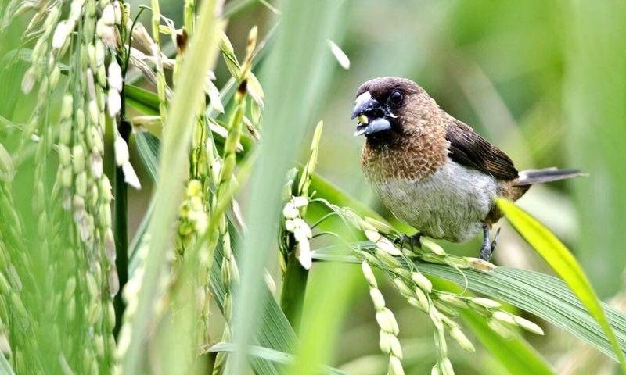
Could you tell me the width of the small bird at pixel (435, 164)?
1) 11mm 2) 46mm 3) 22mm
2
depth of the small bird at pixel (435, 164)
1) 272mm 2) 484mm
2
